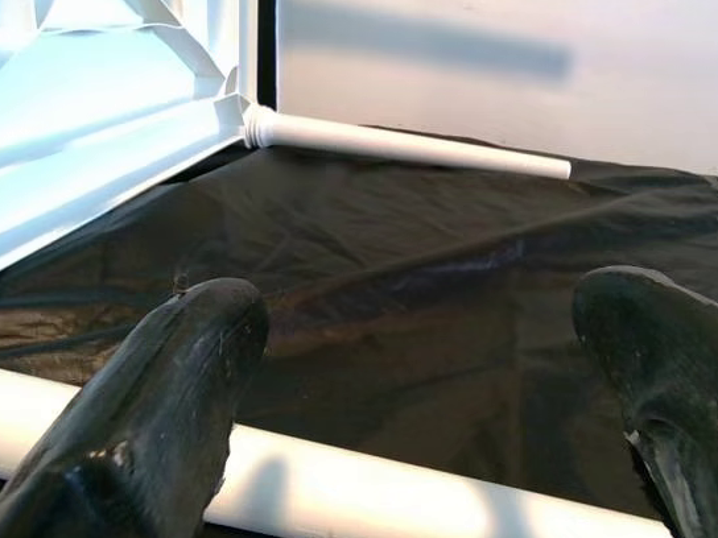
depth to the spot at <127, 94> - 0.38 metres
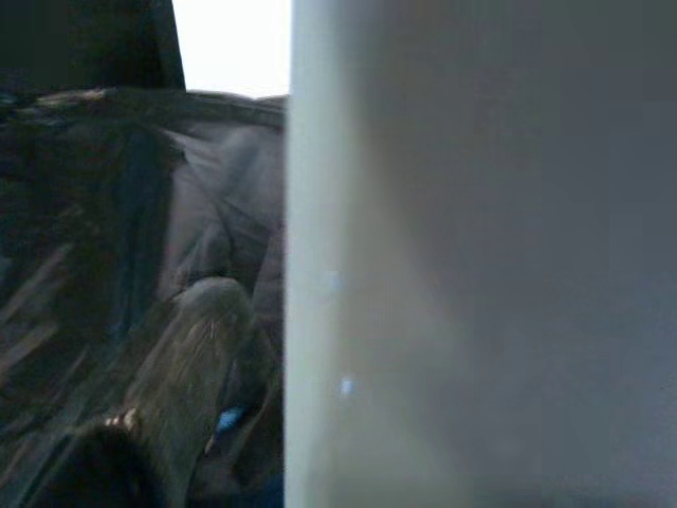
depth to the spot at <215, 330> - 0.08 metres
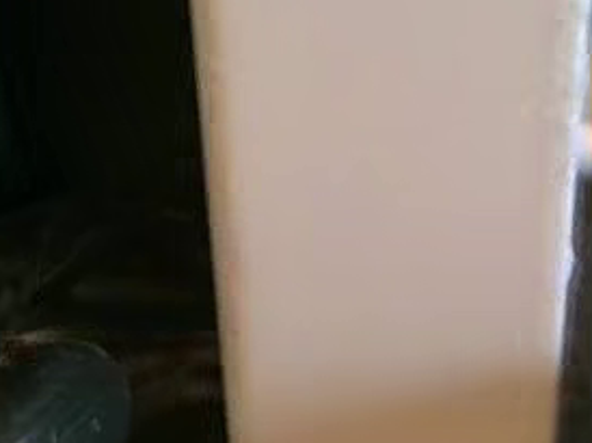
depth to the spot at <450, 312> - 0.09 metres
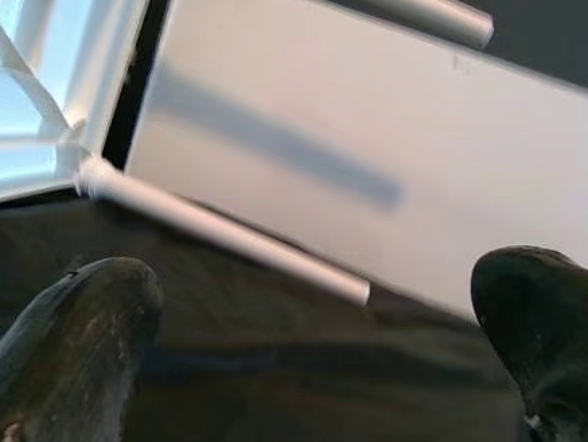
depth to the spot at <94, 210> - 0.60 metres
